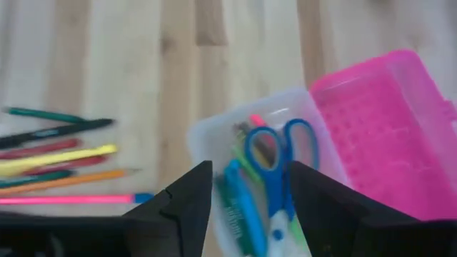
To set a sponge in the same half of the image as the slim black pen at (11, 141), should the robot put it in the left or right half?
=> left
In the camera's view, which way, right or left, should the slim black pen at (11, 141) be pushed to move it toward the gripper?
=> right
